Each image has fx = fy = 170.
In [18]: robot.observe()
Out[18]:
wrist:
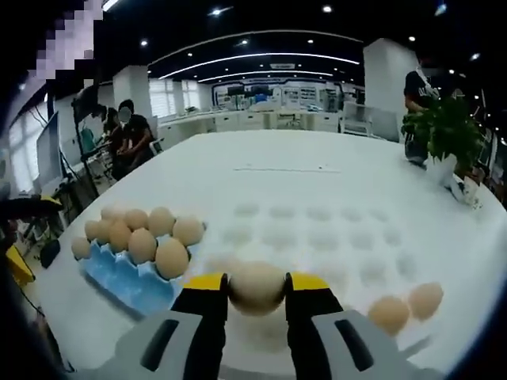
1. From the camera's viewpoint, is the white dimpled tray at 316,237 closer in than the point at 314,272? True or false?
False
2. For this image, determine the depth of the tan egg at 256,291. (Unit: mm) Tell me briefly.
Approximately 88 mm.
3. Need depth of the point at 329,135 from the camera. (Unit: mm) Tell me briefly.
About 818 mm.
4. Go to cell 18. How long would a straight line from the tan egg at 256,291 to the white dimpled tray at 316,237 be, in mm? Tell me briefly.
125 mm
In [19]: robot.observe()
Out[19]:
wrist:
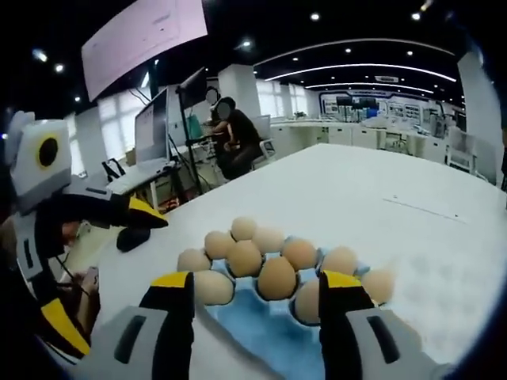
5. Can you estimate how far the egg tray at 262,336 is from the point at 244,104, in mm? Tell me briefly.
That's roughly 4552 mm.
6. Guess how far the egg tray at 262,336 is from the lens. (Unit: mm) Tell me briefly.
Somewhere near 108 mm.
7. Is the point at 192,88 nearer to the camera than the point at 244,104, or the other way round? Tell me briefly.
Going with the point at 192,88.
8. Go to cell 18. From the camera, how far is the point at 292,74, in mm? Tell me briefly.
I'd estimate 5177 mm.
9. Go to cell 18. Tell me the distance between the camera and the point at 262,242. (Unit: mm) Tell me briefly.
It's roughly 189 mm from the lens.
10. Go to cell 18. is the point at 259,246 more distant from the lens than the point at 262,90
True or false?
False
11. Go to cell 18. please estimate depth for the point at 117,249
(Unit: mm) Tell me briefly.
Roughly 156 mm.
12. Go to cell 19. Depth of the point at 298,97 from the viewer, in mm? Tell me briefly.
5624 mm, roughly.
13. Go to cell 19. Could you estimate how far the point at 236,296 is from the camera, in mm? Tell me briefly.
That's 149 mm.
